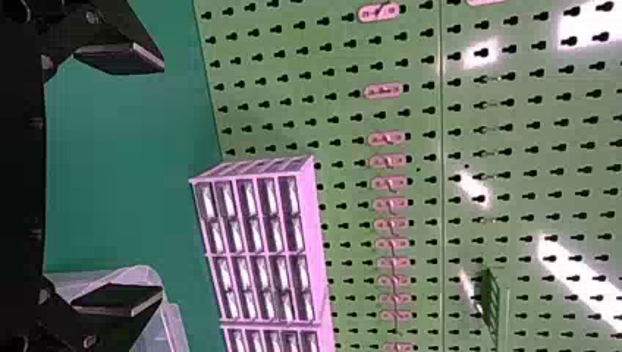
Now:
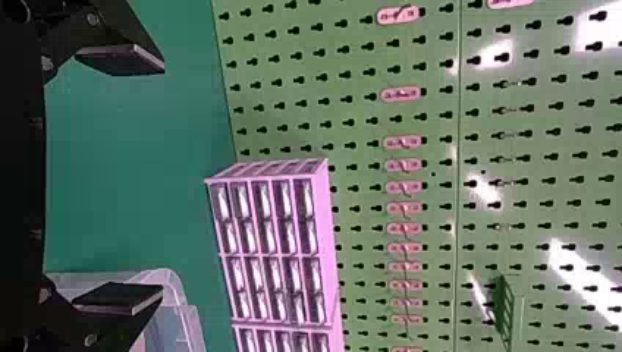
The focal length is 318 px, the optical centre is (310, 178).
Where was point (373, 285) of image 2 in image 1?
[361, 282]
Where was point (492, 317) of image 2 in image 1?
[479, 310]
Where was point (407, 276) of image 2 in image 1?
[395, 272]
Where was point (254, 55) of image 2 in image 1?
[237, 54]
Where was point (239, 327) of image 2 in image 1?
[228, 328]
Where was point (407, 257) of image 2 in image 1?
[394, 253]
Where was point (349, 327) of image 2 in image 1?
[339, 325]
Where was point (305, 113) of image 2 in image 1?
[290, 111]
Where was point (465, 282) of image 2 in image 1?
[452, 276]
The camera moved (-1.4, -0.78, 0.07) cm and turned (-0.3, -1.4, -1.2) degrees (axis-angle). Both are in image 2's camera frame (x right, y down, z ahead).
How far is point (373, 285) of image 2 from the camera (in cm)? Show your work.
In image 1: (361, 282)
Lens distortion: small
Corrected for the turn = (361, 282) rotated by (0.3, 1.4, 1.2) degrees = (367, 282)
Disparity in x = 367 - 373 = -6 px, too small to triangulate
Depth ≈ 78.3 cm
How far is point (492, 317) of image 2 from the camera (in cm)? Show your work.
In image 1: (479, 310)
Lens distortion: small
Corrected for the turn = (479, 310) rotated by (0.3, 1.4, 1.2) degrees = (486, 313)
Disparity in x = 486 - 492 = -6 px, too small to triangulate
Depth ≈ 74.7 cm
